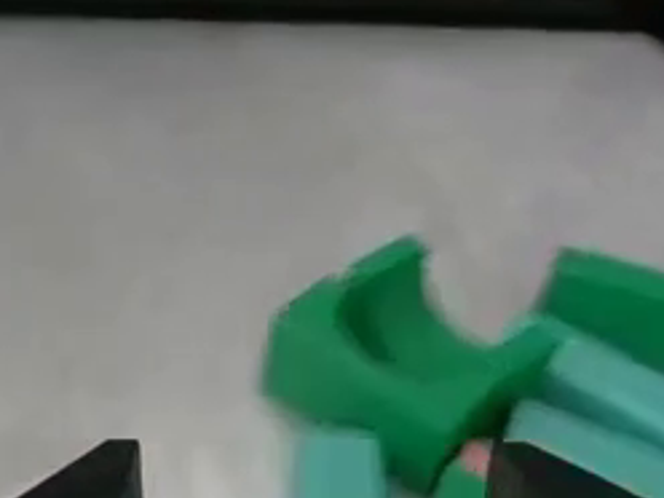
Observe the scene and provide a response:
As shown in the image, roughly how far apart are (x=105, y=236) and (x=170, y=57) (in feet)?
0.476

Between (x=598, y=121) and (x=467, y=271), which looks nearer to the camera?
(x=467, y=271)

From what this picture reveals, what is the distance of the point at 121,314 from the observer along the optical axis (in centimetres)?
27.8

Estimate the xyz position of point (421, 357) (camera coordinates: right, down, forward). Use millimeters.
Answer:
(26, 33, 266)

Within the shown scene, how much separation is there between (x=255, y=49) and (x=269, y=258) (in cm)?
16.8

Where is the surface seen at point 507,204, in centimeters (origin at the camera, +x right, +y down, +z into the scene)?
(7.1, -1.8, 37.7)

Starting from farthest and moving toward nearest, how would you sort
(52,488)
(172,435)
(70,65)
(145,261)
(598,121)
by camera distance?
(598,121) → (70,65) → (145,261) → (172,435) → (52,488)

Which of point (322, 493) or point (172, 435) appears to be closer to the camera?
point (322, 493)

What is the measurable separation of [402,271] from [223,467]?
0.085m

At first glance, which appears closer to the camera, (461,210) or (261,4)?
(461,210)

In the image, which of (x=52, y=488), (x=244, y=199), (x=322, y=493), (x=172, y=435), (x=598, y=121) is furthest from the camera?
(x=598, y=121)

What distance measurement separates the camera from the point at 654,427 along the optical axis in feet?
0.875

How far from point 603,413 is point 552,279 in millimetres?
52

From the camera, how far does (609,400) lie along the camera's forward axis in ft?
0.888

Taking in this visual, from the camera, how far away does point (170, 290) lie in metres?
0.292

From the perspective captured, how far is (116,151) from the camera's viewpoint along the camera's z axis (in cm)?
35.2

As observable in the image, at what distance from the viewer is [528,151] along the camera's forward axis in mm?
416

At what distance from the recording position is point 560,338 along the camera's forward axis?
0.281 metres

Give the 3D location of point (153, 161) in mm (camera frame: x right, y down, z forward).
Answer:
(-73, -35, 352)

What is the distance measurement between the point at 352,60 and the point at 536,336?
0.229m

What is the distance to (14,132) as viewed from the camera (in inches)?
13.69

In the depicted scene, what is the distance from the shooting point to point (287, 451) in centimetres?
24.8

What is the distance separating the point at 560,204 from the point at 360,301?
0.500 feet
